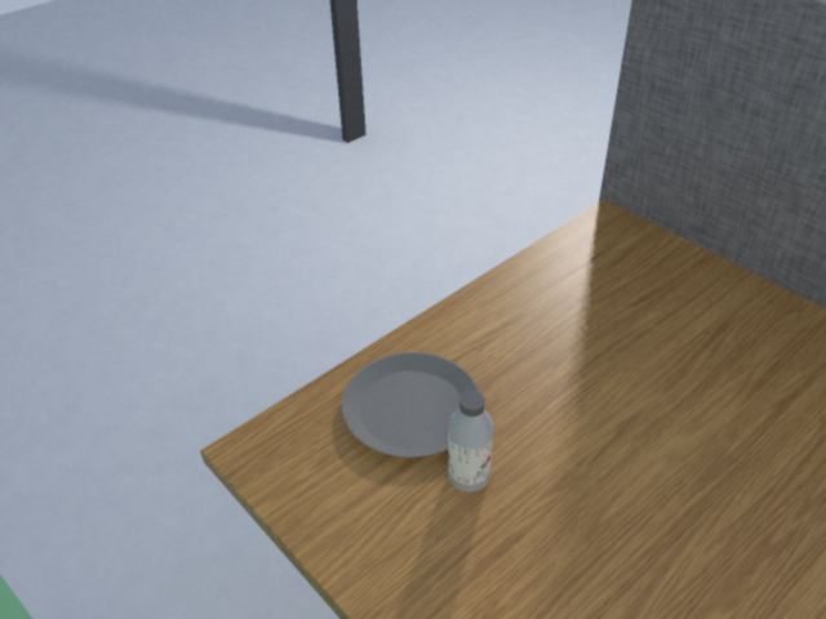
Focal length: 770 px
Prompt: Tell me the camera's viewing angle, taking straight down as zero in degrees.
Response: 48 deg.

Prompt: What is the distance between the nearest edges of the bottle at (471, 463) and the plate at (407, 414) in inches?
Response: 0.4 in.

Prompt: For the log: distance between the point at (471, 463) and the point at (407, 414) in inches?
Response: 6.3 in.

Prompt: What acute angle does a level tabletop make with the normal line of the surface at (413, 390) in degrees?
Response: 90 deg.

